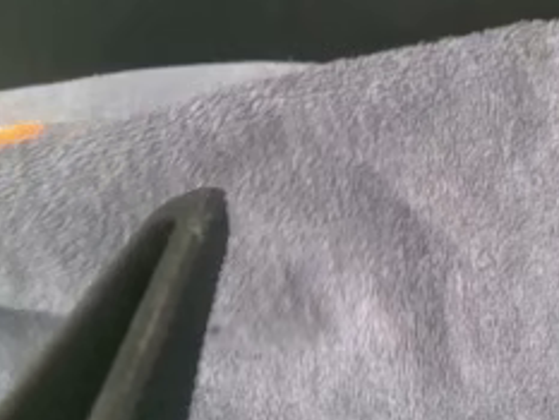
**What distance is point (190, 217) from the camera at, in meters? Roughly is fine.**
Roughly 0.12 meters

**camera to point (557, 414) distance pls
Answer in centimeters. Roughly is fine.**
Roughly 22 centimeters

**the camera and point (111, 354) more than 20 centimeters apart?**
Nope

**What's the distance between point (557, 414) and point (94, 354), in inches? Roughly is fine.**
Roughly 7 inches

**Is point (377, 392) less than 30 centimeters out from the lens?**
Yep

